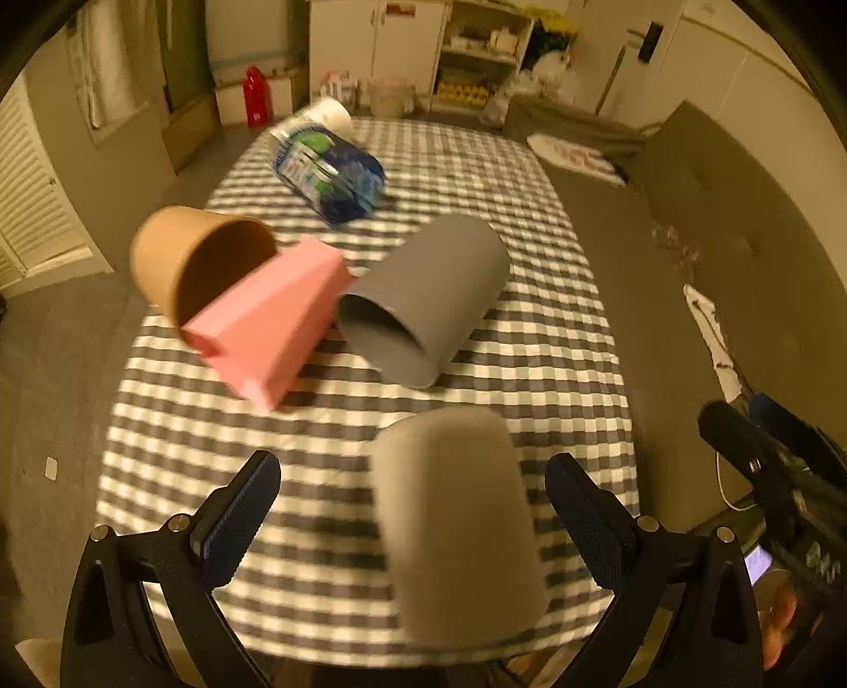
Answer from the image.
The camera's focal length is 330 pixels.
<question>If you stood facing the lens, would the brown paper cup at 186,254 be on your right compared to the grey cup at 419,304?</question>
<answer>Yes</answer>
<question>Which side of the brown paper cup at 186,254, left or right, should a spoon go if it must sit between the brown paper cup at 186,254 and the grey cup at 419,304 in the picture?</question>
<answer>Right</answer>
